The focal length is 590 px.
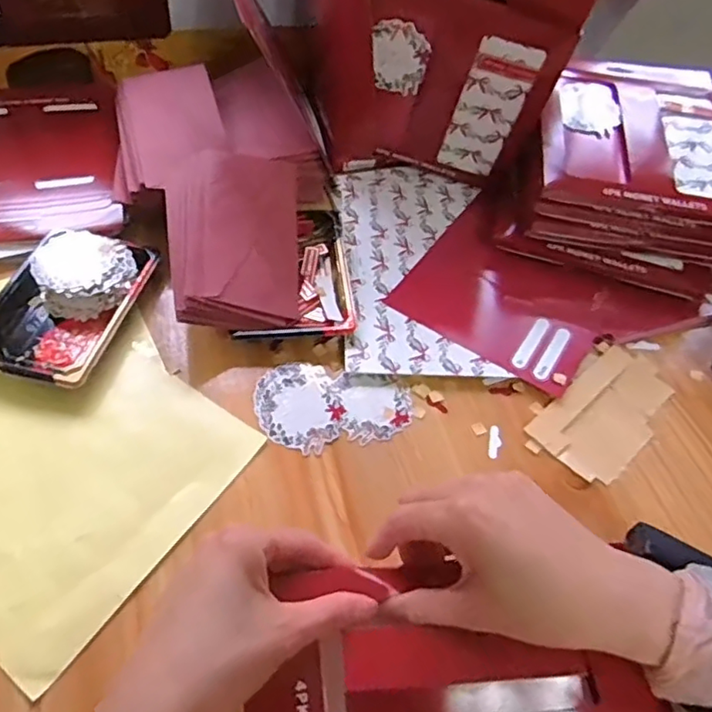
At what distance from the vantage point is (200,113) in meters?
0.604

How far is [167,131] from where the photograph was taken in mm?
579

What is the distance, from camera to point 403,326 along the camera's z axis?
20.78 inches

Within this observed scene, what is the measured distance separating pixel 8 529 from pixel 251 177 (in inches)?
14.54

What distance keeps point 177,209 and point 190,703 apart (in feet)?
1.287

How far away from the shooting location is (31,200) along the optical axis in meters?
0.586

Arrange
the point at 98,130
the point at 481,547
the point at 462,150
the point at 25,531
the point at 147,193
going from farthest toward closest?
the point at 98,130 > the point at 462,150 > the point at 147,193 > the point at 25,531 > the point at 481,547

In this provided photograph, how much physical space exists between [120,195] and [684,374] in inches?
21.06

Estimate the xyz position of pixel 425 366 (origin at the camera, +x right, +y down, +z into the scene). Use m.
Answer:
(0.058, 0.008, 0.506)

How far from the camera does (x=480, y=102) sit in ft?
1.869

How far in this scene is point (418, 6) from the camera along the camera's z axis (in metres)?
0.546

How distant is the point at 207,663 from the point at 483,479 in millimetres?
166

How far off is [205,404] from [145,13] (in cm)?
53.7

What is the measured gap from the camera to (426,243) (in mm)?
600

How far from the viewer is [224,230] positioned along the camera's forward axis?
52.1 centimetres

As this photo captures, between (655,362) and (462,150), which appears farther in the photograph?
(462,150)

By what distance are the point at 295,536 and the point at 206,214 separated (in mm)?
308

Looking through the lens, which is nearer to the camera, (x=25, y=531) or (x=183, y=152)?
(x=25, y=531)

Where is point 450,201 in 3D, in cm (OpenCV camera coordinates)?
(10.1, -16.7, 63.8)

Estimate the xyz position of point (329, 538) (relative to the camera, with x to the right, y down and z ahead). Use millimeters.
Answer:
(-19, 127, 420)

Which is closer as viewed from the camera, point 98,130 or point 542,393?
point 542,393

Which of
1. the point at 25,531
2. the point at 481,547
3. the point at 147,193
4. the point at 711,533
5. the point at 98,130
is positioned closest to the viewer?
the point at 481,547

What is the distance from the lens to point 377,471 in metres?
0.456
